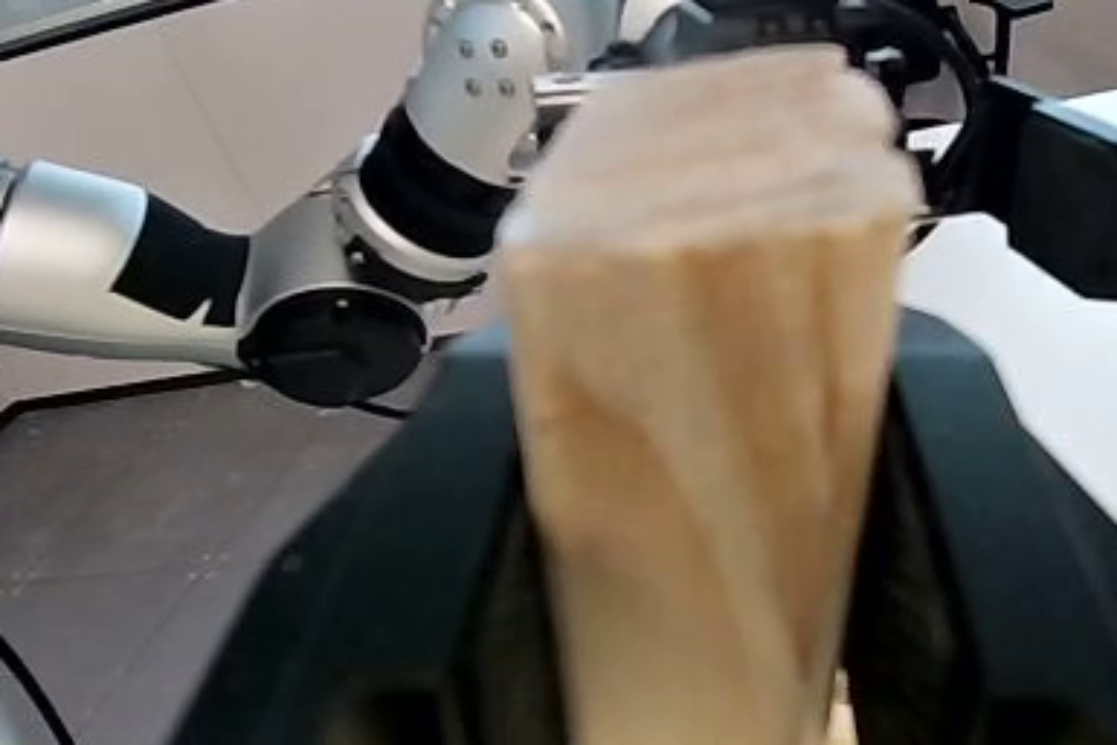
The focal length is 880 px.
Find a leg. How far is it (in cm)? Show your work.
Pixel: (700, 424)
Endpoints: (524, 463), (862, 519)
Span in the image = sqrt((862 - 524)^2 + (519 - 463)^2) = 343 px
True span: about 2.5 cm
Depth = focal length * true span / span in the image = 880 * 2.5 / 343 = 6.4 cm
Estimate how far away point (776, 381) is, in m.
0.059
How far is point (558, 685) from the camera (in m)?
0.073
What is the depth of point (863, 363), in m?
0.060
